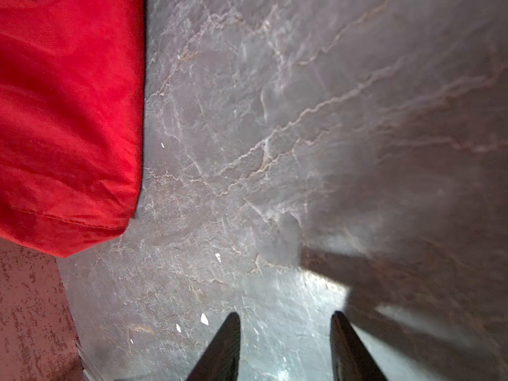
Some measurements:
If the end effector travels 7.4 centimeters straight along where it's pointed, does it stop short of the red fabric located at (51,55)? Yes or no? Yes.
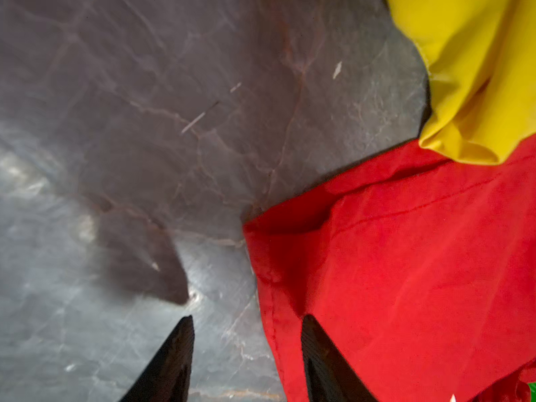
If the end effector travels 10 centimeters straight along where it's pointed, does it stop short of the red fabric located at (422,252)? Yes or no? No.
